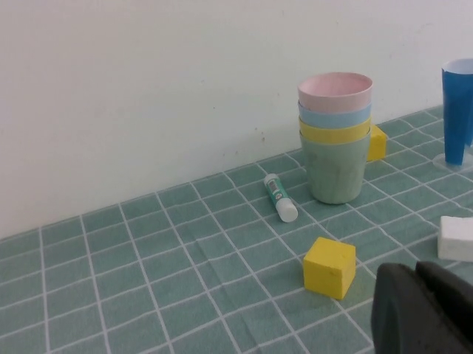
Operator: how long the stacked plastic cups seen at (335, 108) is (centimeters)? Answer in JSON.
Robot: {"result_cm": 15.5}
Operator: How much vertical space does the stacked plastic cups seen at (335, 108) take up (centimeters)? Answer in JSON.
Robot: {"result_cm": 14.1}
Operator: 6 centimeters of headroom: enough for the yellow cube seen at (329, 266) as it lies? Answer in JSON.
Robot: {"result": true}
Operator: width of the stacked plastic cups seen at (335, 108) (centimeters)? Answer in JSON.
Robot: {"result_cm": 7.5}
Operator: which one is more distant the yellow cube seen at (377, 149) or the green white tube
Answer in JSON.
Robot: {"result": "yellow cube"}
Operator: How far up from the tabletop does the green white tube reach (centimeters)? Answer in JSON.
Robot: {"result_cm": 1.9}
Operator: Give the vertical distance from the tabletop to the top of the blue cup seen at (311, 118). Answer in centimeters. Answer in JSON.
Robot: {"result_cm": 11.9}
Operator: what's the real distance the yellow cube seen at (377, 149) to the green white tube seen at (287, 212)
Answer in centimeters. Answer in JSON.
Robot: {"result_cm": 17.6}
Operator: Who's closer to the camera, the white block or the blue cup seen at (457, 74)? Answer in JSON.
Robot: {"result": "white block"}
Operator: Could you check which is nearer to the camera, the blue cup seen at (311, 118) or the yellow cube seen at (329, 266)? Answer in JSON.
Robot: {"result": "yellow cube"}
